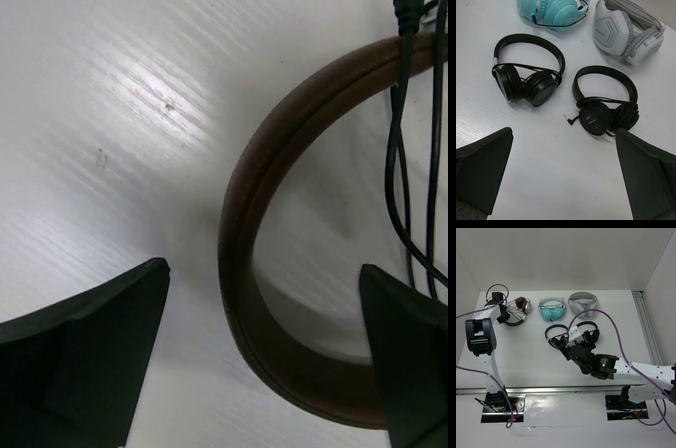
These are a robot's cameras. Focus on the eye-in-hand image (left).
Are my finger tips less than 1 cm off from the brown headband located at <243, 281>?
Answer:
nope
